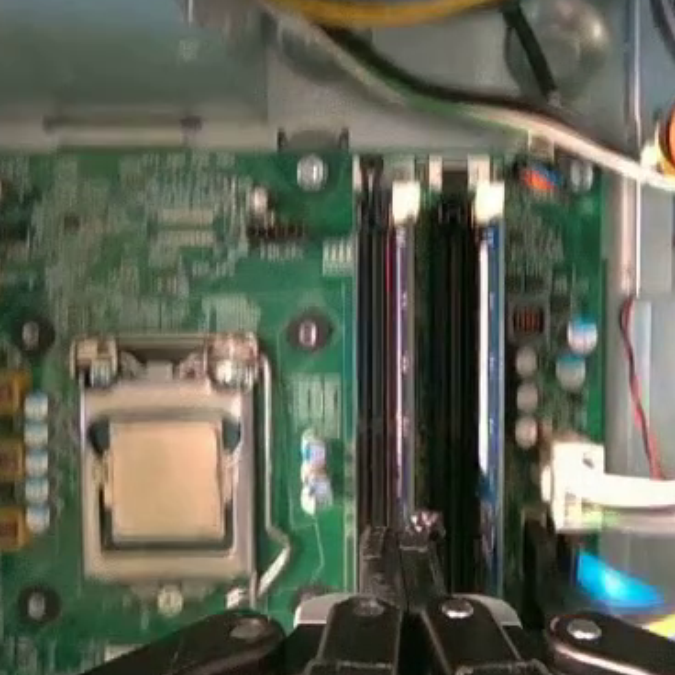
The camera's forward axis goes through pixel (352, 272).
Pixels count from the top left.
Input: Express the location of the processor socket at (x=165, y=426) relative to the camera as a 3D vector in centimetres, with the axes being x right, y down, z forward.
Output: (-5.0, 4.1, 19.3)
